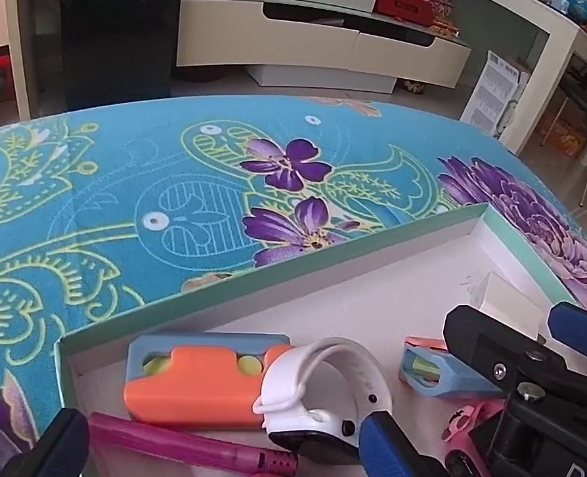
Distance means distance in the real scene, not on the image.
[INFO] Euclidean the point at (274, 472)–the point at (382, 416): 2.0 inches
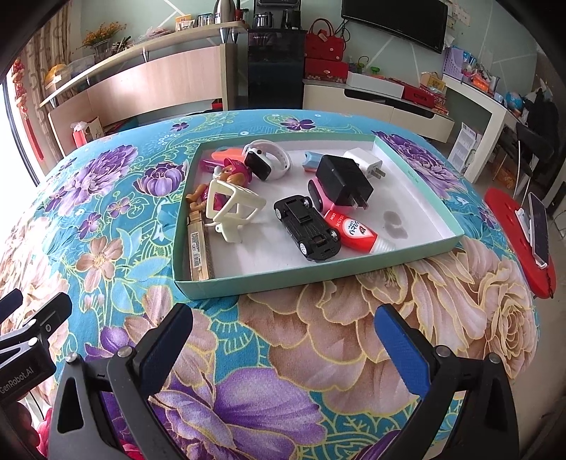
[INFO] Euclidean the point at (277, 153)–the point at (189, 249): 6.8 inches
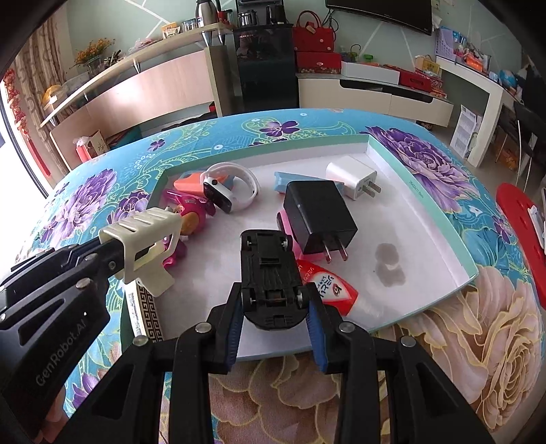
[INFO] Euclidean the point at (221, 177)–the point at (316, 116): 9.8 inches
